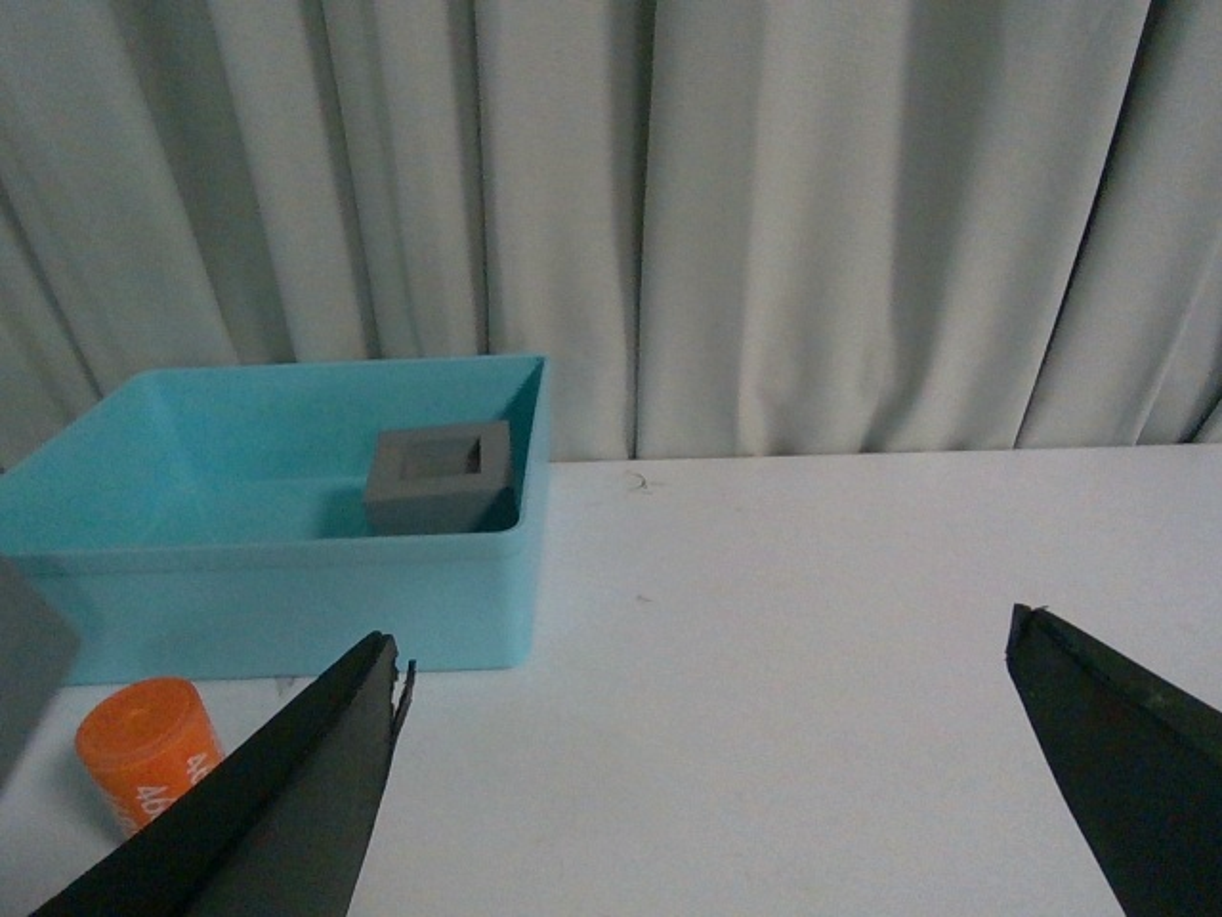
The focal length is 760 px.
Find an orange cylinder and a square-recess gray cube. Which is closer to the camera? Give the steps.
Orange cylinder: at (146, 744), depth ≈ 30.0 cm
Square-recess gray cube: at (440, 478), depth ≈ 46.5 cm
Comparison: 30.0 < 46.5
Closer: orange cylinder
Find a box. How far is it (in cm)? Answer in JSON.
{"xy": [188, 524], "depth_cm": 57.8}
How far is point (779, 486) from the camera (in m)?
0.60
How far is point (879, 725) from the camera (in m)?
0.40
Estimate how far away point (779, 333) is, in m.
0.58
